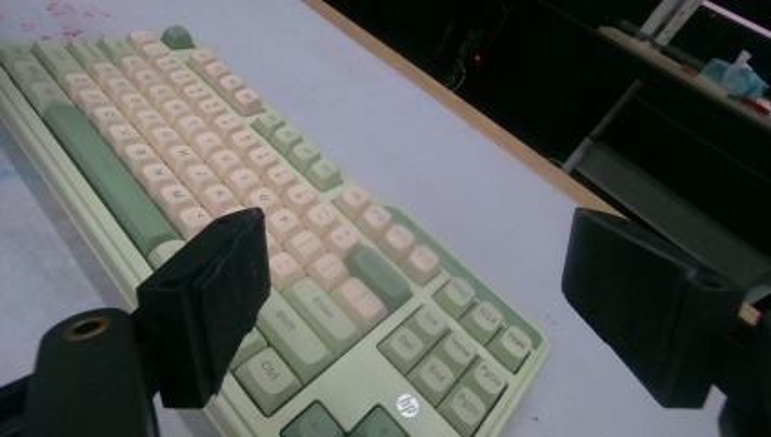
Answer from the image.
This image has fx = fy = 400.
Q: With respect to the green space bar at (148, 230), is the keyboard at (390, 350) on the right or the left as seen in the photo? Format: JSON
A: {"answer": "right"}
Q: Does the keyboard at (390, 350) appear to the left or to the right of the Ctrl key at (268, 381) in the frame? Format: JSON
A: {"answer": "right"}
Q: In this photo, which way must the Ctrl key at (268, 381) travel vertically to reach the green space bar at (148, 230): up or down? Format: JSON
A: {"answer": "up"}
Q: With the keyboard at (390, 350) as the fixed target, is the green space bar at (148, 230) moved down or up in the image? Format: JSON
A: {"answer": "down"}
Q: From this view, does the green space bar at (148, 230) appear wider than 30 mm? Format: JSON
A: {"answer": false}
